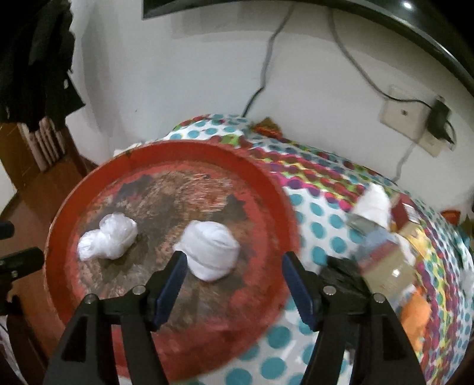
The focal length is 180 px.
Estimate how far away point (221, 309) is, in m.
0.153
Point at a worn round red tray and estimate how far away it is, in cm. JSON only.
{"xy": [165, 185], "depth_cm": 26.7}
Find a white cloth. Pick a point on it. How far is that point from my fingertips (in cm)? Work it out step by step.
Where the fingertips would meet: at (235, 254), depth ≈ 12.9 cm
White cloth: at (211, 249), depth ≈ 15.3 cm
Ahead = object depth - fingertip depth = 15.3 - 12.9 = 2.4 cm
Right of the fingertips ≈ -2.0 cm
Down from the fingertips ≈ 0.2 cm
Total distance = sqrt(ahead^2 + right^2 + down^2) = sqrt(2.4^2 + (-2.0)^2 + 0.2^2) = 3.1 cm
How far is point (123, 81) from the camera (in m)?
0.472
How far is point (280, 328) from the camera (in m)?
0.140
